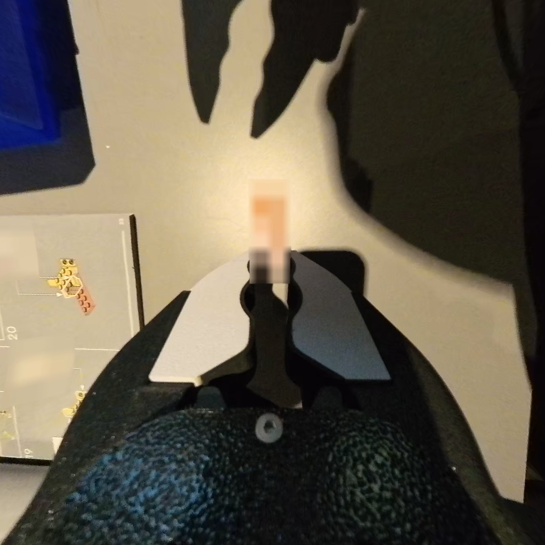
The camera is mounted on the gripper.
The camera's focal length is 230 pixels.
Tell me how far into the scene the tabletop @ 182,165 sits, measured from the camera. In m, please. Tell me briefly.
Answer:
The z-distance from the camera to the tabletop @ 182,165 is 0.143m.
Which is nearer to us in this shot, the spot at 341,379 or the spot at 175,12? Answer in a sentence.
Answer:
Of the spot at 341,379 and the spot at 175,12, the one in front from the camera's view is the spot at 341,379.
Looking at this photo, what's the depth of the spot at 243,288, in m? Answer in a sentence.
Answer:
From the viewpoint of this photo, the spot at 243,288 is 0.096m away.
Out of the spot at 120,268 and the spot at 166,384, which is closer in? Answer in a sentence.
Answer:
From the camera's viewpoint, the closer of the spot at 120,268 and the spot at 166,384 is the spot at 166,384.
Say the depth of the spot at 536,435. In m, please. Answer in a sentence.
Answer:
The z-distance from the camera to the spot at 536,435 is 0.149m.
